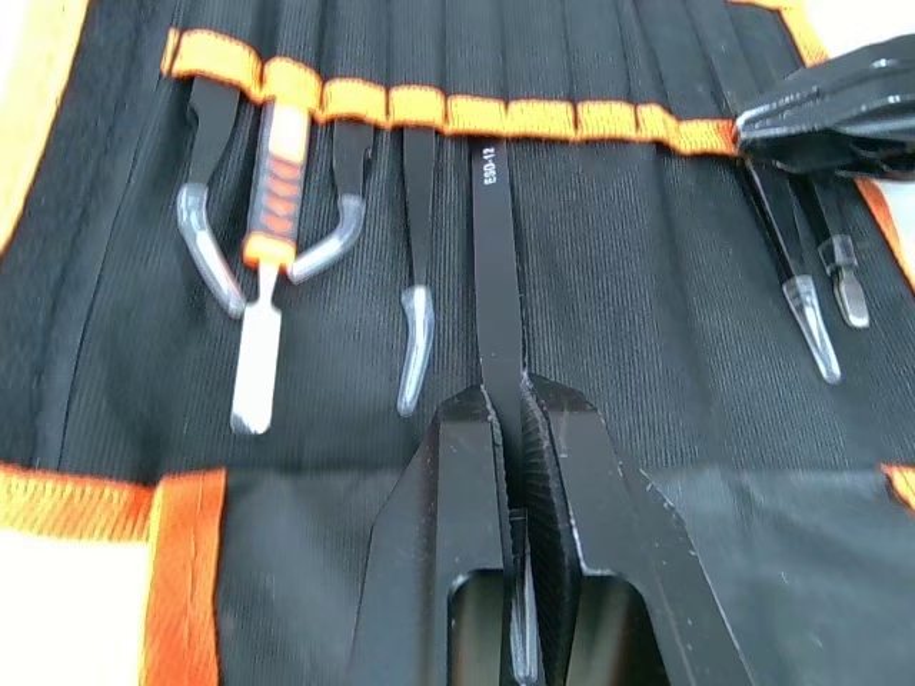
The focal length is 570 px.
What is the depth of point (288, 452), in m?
0.104
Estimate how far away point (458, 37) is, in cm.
15.6
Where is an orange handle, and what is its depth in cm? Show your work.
Location: (275, 213)
Opposite edges: (254, 183), (302, 190)
Apparent size = √((302 - 254)² + (190 - 183)²) = 49 px
Actual size ≈ 1.0 cm
Depth = focal length · actual size / apparent size = 570 · 1.0 / 49 = 11.6 cm
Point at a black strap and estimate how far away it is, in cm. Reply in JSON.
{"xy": [493, 225], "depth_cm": 13.1}
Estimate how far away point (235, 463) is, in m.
0.102
